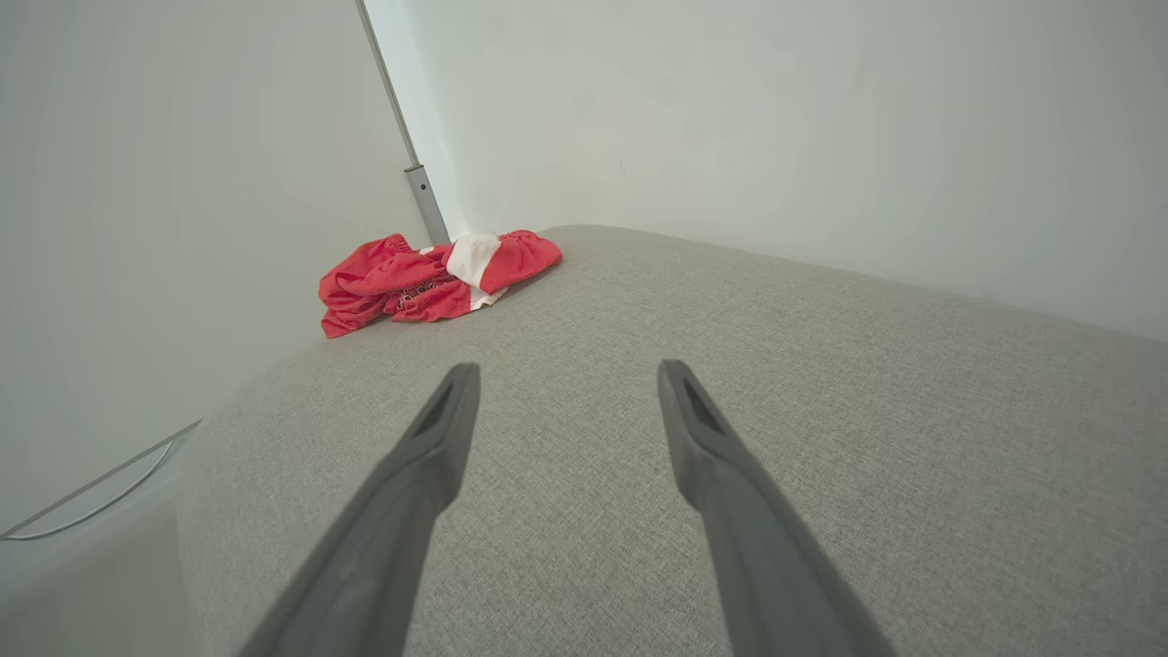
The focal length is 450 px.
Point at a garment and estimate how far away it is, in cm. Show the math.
Location: (432, 284)
Edge pixels: (319, 293), (560, 253)
Size in the image = √((560 − 319)² + (293 − 253)²) = 244 px
Real size ≈ 23.7 cm
Distance = focal length × real size / size in the image = 450 × 23.7 / 244 = 43.7 cm
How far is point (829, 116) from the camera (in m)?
0.438
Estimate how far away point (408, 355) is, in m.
0.361
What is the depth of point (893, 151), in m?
0.413
